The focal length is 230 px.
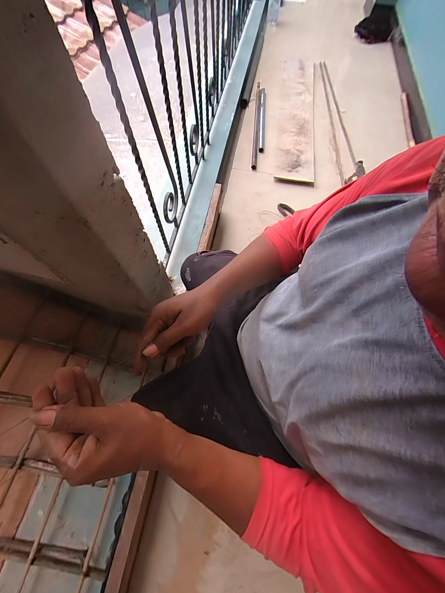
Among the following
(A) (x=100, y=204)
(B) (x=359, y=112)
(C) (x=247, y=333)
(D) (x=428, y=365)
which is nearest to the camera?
(D) (x=428, y=365)

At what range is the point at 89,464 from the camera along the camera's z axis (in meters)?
0.216

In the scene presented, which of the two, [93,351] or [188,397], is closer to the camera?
[188,397]

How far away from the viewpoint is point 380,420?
0.183 m

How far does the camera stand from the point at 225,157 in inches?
45.08

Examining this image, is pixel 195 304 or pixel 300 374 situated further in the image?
pixel 195 304

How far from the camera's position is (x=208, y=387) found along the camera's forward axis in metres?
0.482

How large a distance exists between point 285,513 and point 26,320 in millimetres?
733

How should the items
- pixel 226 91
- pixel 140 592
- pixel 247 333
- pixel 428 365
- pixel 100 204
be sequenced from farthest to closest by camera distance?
pixel 226 91 → pixel 140 592 → pixel 247 333 → pixel 100 204 → pixel 428 365

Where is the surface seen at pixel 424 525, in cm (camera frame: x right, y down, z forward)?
(12.8, 14.5, 14.5)

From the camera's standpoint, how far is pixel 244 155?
123.2 centimetres

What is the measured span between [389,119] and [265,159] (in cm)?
94.0

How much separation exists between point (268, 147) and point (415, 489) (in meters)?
1.374

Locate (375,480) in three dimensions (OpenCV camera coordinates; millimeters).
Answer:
(120, 145, 180)

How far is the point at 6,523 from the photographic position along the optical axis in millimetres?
545

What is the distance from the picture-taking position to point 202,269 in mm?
598

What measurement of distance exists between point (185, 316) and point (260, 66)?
182.9 cm

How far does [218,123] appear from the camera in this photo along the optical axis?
3.643 feet

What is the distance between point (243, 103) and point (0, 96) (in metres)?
1.506

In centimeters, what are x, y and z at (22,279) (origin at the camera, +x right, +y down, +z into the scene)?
(-55.1, -4.6, 62.9)

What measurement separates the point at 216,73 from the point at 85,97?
107.7 centimetres

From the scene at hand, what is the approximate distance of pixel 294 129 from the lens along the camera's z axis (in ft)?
4.091
